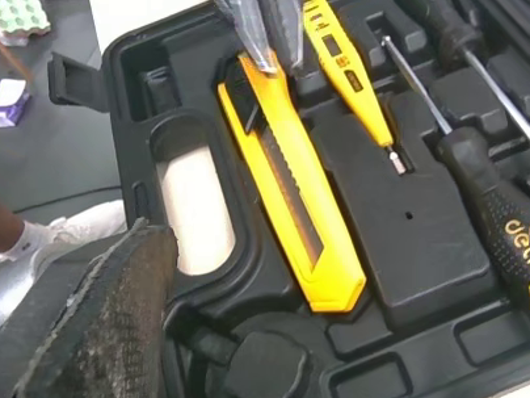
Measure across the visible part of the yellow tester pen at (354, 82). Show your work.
True size ≈ 1.5 cm
Edges: (337, 90), (368, 76)
Apparent size = √((368 − 337)² + (90 − 76)²) = 34 px
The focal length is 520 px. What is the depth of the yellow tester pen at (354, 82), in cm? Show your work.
Depth = focal length × true size / apparent size = 520 × 1.5 / 34 = 22.9 cm
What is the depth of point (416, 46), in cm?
23.9
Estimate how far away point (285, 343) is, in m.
0.178
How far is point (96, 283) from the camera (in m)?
0.068
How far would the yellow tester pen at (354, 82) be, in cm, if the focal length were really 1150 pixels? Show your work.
Depth = focal length × true size / apparent size = 1150 × 1.5 / 34 = 50.7 cm
